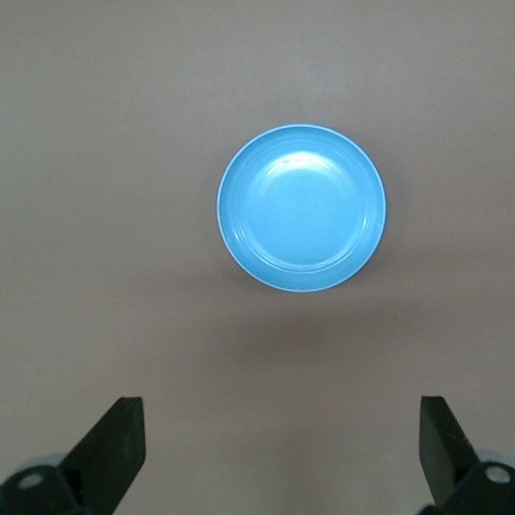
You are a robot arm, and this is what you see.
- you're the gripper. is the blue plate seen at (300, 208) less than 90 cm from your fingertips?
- Yep.
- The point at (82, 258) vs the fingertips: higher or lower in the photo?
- Higher.
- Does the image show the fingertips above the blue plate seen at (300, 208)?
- Nope.
